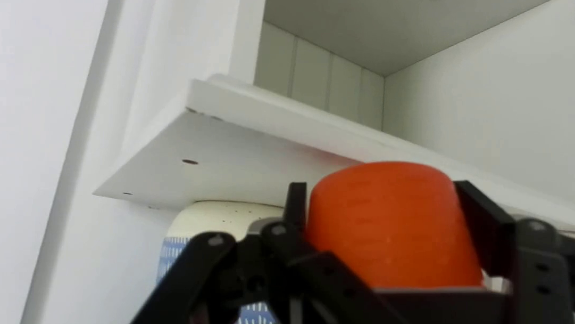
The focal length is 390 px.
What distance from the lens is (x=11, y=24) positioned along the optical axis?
40.5cm

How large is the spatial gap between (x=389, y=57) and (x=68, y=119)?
1.382 feet

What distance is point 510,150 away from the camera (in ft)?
1.366

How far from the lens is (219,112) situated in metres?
0.137

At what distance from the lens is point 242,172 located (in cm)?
21.5

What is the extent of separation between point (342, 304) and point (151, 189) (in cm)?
25.5

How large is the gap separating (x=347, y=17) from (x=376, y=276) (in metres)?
0.433

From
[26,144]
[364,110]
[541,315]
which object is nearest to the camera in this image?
[541,315]

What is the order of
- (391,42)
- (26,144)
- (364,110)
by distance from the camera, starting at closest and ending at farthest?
(26,144) → (391,42) → (364,110)

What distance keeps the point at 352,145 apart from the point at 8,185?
1.169 ft

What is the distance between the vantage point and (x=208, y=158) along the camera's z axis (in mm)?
192

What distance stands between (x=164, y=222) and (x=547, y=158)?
0.403 meters

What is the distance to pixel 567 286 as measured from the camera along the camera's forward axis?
0.085 meters

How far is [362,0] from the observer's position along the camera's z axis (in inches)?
18.03

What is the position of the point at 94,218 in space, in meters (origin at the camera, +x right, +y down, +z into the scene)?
(-0.192, 0.057, 0.402)

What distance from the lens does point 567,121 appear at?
37.5 cm

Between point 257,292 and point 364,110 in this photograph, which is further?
point 364,110

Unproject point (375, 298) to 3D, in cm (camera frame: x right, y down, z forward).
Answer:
(1.9, 2.9, 8.3)

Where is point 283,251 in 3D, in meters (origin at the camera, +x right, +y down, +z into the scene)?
(-0.001, 0.025, 0.110)

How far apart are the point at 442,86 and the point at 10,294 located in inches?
20.84

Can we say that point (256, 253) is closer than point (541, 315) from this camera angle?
No

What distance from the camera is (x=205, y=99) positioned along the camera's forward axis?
0.441 feet

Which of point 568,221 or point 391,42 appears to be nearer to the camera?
point 568,221
